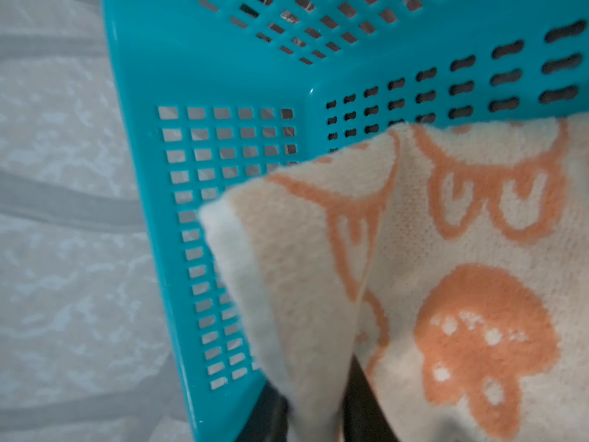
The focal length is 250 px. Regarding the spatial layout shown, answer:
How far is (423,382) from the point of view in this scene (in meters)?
0.113

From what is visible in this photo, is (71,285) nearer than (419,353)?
No

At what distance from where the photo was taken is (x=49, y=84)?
17.7 cm

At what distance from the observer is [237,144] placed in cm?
15.6

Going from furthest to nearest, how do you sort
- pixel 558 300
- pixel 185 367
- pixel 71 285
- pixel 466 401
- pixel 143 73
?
pixel 71 285 → pixel 185 367 → pixel 143 73 → pixel 466 401 → pixel 558 300

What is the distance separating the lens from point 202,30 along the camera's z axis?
0.390ft

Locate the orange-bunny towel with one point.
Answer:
(309, 287)

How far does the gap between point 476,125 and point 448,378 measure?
100 mm

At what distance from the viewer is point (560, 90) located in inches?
3.02

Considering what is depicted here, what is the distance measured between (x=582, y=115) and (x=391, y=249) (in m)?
0.074

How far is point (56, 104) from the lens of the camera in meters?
0.179

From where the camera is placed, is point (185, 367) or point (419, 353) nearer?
point (419, 353)

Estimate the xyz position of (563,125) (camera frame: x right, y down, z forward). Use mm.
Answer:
(85, -28, 71)

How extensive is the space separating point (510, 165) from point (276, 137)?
12.6 cm

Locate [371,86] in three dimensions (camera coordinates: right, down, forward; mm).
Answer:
(42, -67, 131)

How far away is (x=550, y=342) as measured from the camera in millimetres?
79

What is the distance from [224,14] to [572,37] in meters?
0.128

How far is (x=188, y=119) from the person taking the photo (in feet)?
0.468
